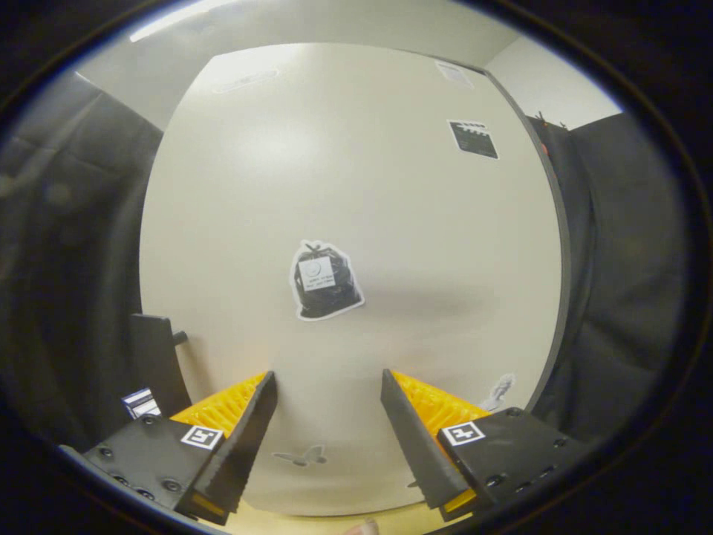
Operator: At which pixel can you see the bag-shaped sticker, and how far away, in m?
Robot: (324, 280), 0.142 m
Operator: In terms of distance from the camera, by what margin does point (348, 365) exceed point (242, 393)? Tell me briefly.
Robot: Subtracting the depth of point (242, 393) from that of point (348, 365) gives 0.034 m.
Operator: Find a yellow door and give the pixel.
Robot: I'd need a view that shows the yellow door, and this one doesn't.
